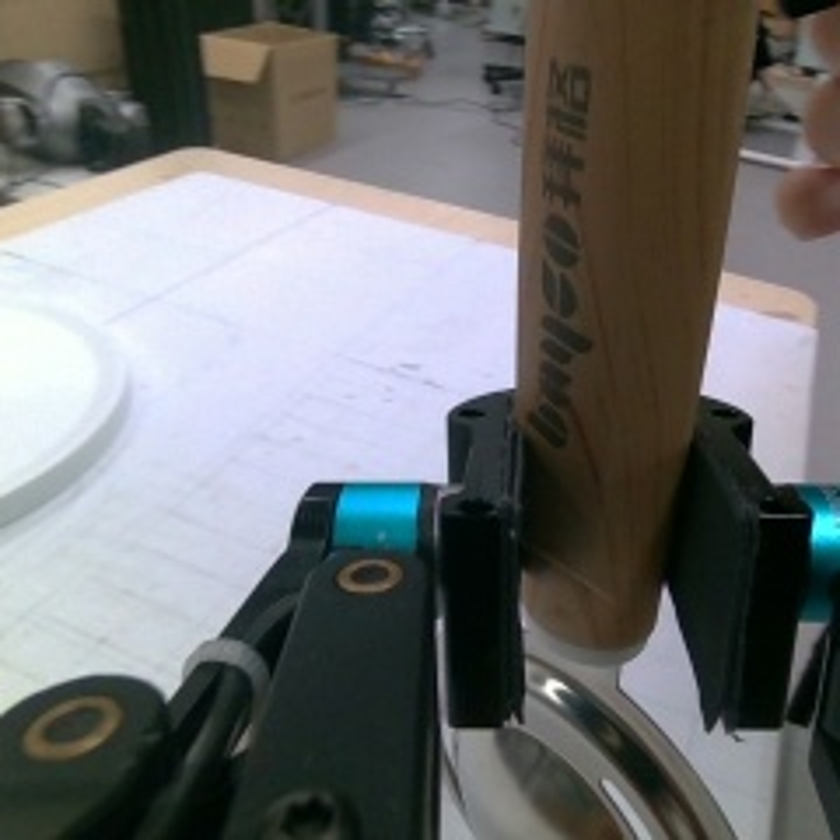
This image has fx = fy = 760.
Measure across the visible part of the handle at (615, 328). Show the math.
True span ~ 2.1 cm
Endpoints: (520, 325), (709, 332)
Span in pixels = sqrt((709 - 520)**2 + (332 - 325)**2) = 189 px
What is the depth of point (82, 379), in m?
0.352
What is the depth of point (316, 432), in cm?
35.6
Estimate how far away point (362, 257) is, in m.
0.517
